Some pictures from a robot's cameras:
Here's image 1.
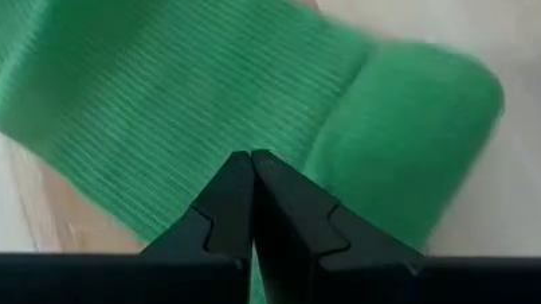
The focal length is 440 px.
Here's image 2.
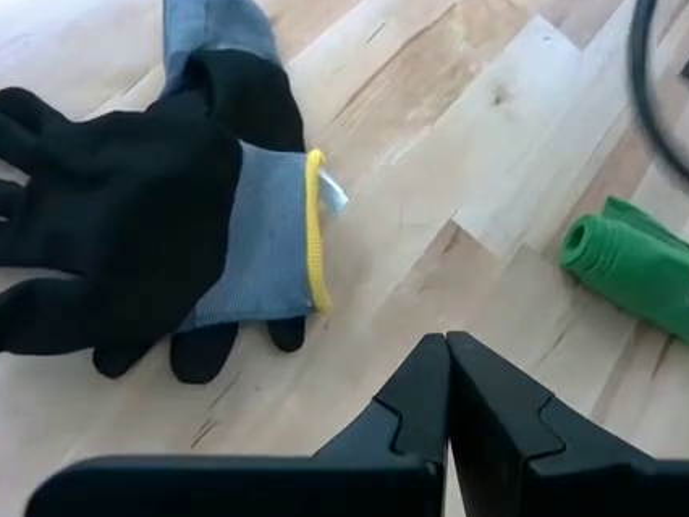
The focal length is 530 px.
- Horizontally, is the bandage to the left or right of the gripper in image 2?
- Right
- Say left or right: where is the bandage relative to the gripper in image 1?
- Left
